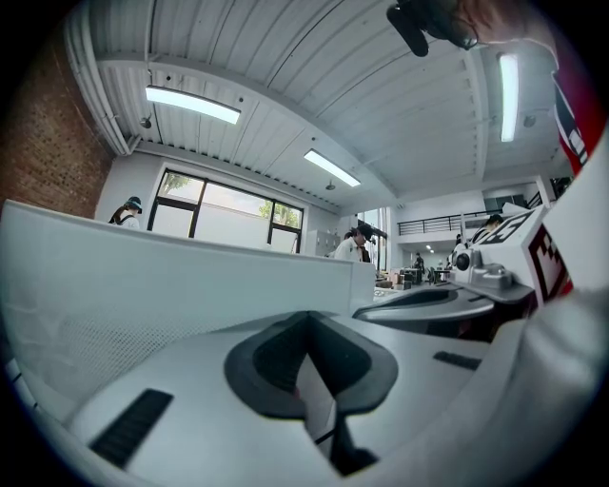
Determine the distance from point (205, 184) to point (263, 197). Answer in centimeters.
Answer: roughly 138.0cm
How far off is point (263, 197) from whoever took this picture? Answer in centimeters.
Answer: roughly 343.1cm
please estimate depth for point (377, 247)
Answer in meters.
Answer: roughly 5.666m
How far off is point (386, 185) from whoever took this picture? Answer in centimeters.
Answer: roughly 276.3cm
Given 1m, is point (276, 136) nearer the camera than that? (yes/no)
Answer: no
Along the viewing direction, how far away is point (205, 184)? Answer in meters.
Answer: roughly 2.584m
